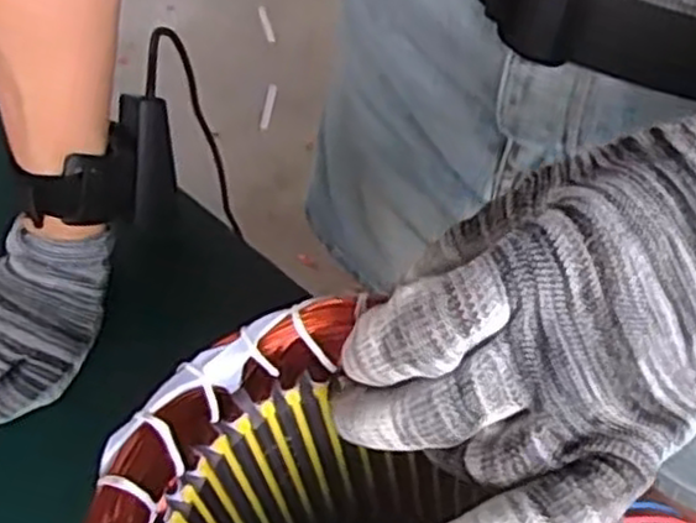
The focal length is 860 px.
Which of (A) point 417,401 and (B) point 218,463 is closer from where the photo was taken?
(A) point 417,401

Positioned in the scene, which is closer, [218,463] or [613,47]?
[218,463]

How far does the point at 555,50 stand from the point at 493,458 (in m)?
0.181

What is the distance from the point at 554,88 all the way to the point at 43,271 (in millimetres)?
262

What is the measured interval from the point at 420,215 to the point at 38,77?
0.209 meters

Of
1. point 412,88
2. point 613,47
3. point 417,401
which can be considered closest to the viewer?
point 417,401

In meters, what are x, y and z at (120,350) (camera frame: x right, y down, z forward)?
(-0.125, 0.050, 0.475)

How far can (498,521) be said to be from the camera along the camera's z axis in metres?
0.199

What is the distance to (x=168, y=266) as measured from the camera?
1.633 feet

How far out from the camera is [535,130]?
1.181 feet

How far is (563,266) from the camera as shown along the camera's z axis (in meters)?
0.201

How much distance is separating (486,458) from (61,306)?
0.293 m

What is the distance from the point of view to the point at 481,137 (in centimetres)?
40.0

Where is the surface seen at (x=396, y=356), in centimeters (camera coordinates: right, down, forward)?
(1.2, 2.3, 20.4)

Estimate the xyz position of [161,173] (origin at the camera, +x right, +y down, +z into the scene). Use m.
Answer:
(-0.102, -0.047, 0.484)

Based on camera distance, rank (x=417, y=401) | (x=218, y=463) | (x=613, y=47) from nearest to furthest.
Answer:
1. (x=417, y=401)
2. (x=218, y=463)
3. (x=613, y=47)

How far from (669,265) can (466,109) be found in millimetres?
207

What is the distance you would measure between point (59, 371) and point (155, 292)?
0.242 feet

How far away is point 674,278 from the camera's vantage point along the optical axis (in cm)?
20.5

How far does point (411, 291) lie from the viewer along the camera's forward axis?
0.665 ft

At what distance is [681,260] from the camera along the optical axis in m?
0.206

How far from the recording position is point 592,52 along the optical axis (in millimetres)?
330

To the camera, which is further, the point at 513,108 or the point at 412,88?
the point at 412,88
